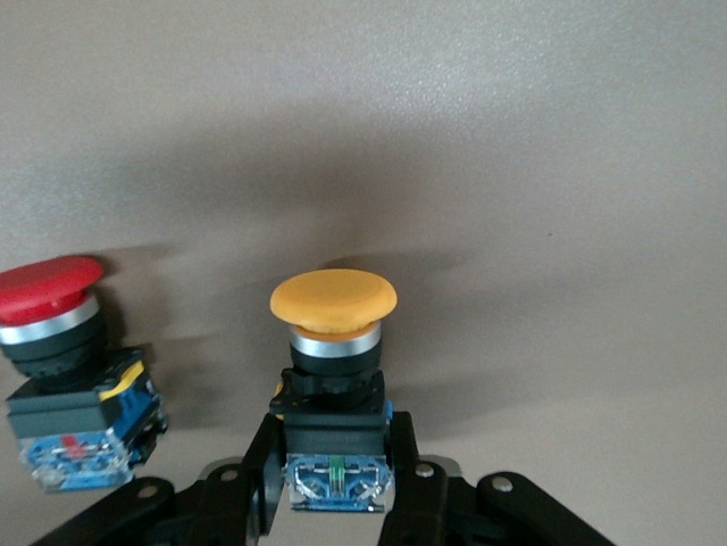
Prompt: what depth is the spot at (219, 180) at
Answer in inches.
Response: 5.9

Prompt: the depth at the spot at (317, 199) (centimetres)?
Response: 15.2

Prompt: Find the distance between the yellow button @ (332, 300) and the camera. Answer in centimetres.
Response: 13.0

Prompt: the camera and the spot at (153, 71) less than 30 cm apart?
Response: Yes

